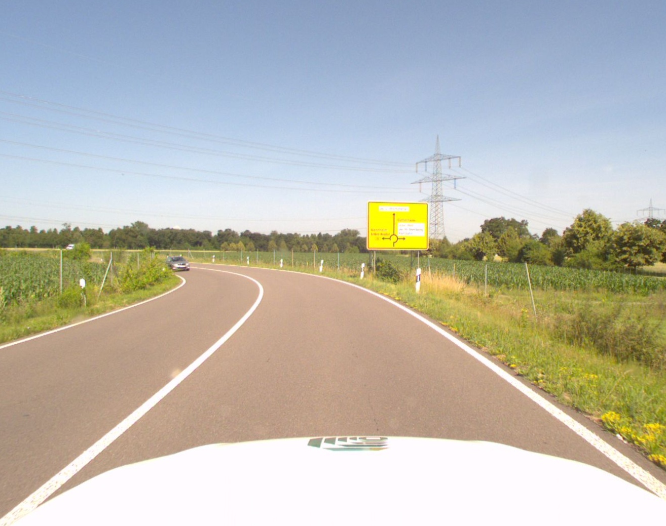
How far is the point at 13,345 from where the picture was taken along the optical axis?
9.47 m

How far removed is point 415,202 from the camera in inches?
1067

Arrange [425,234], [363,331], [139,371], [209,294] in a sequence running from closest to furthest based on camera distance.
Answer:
[139,371] → [363,331] → [209,294] → [425,234]

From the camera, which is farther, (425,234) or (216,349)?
(425,234)

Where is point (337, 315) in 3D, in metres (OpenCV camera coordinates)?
(0.11, 1.29, 12.33)

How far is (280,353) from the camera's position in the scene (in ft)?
25.2

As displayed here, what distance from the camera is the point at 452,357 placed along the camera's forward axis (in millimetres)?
7163

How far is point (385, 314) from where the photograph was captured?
12334 mm

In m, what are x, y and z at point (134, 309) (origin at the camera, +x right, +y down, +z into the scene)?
(-6.26, 1.43, 15.68)

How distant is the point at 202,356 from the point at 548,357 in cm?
515

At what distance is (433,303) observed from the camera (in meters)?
14.0

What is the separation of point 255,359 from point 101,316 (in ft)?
27.8

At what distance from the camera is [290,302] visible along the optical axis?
1584 centimetres

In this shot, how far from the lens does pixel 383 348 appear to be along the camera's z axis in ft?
26.2

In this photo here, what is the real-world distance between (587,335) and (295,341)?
5229 millimetres

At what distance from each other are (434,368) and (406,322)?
4258 mm

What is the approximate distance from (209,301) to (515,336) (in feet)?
36.9

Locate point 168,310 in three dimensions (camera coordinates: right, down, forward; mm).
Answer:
(-4892, 1387, 14778)

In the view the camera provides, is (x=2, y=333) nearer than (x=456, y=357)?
No

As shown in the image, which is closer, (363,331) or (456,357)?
(456,357)

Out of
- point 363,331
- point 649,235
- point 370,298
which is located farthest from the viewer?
point 649,235

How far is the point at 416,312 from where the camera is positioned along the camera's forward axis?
1257cm

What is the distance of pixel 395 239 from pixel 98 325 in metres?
17.8
